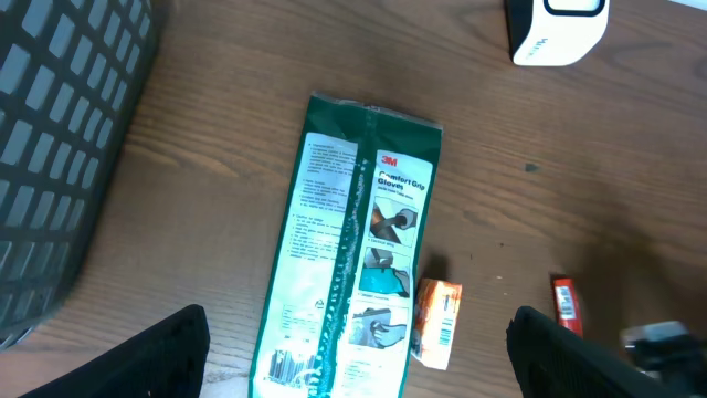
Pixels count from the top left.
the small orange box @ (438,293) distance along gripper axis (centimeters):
18
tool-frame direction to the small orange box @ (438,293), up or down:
down
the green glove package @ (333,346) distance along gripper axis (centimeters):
15
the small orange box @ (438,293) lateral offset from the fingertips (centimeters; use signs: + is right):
7
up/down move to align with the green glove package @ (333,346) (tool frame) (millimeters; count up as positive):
-179
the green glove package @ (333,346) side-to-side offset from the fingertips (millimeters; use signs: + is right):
-20
